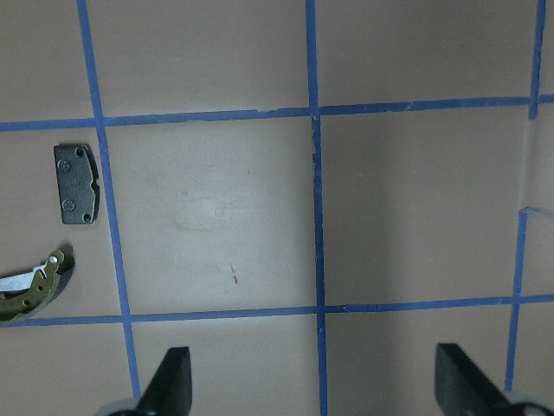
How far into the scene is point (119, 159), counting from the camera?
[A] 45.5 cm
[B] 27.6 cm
A
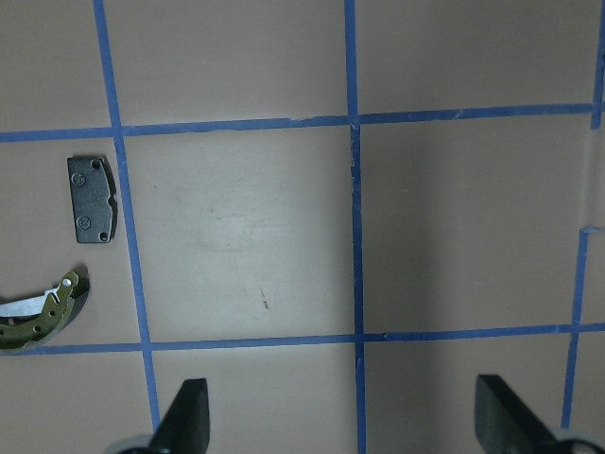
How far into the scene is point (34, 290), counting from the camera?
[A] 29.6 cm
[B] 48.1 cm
B
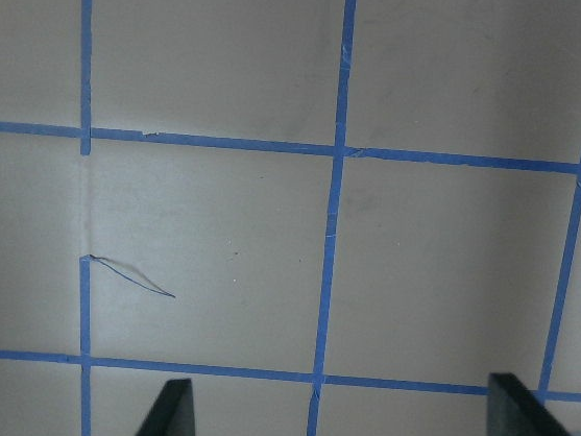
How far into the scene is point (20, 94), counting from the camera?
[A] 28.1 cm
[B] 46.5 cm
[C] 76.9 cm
B
